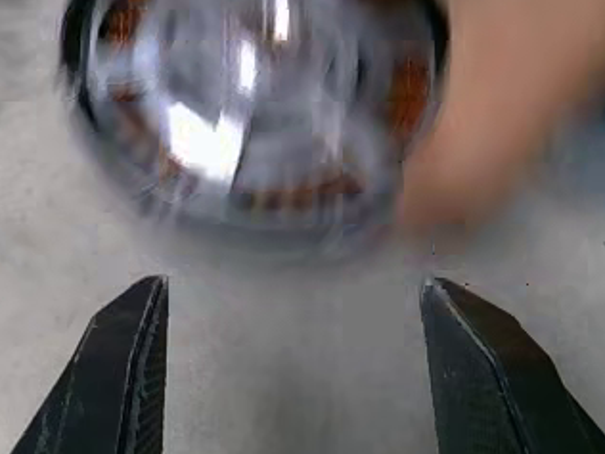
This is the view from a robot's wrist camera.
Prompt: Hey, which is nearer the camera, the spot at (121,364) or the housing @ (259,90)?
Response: The closer one is the spot at (121,364).

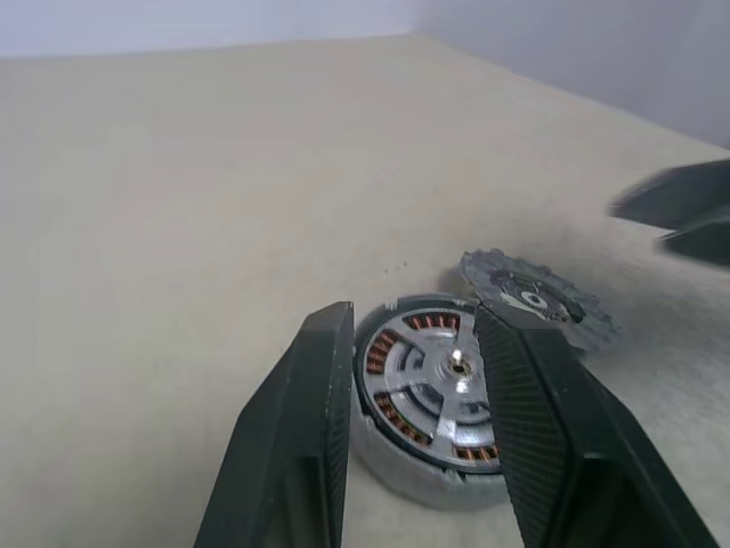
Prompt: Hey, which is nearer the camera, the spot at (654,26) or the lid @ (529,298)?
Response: The closer one is the lid @ (529,298).

